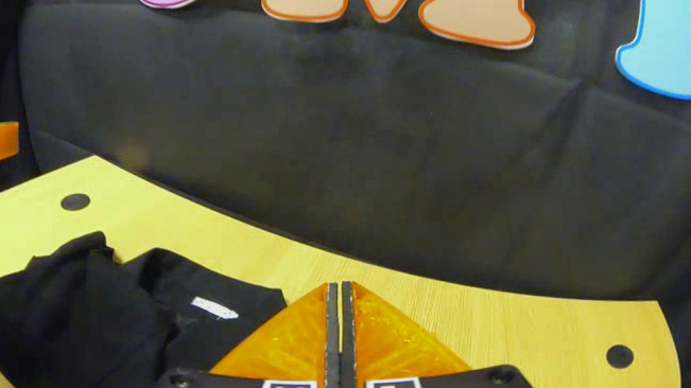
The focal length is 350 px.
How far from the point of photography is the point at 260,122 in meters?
0.51

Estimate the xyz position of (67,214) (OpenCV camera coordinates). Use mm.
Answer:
(-409, 47, 397)

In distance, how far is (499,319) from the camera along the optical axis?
0.38 m

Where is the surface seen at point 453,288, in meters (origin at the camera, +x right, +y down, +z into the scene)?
(0.142, 0.142, 0.430)

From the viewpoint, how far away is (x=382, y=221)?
519 mm

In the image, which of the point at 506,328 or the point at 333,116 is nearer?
the point at 506,328

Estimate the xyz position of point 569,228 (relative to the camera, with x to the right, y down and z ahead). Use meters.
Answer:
(0.329, 0.065, 0.439)

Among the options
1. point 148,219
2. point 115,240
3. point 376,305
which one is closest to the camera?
point 376,305

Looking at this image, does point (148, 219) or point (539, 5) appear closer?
point (539, 5)

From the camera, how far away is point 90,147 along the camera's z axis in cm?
62.5

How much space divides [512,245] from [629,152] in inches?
9.35

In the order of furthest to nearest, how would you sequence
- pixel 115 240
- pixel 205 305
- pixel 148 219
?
pixel 148 219 → pixel 115 240 → pixel 205 305

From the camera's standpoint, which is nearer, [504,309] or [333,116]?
[504,309]

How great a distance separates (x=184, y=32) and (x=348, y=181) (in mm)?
389

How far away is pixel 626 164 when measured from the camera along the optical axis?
0.38 metres

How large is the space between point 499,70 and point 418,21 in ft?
0.41

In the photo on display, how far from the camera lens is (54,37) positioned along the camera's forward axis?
19.81 inches

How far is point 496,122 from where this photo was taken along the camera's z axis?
0.42 meters

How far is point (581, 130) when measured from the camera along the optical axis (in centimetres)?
38.7

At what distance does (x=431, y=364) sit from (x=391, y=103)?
0.41 metres

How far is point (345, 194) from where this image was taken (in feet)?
1.70

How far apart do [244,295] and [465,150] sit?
33.9 cm

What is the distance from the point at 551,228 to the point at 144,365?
527 mm
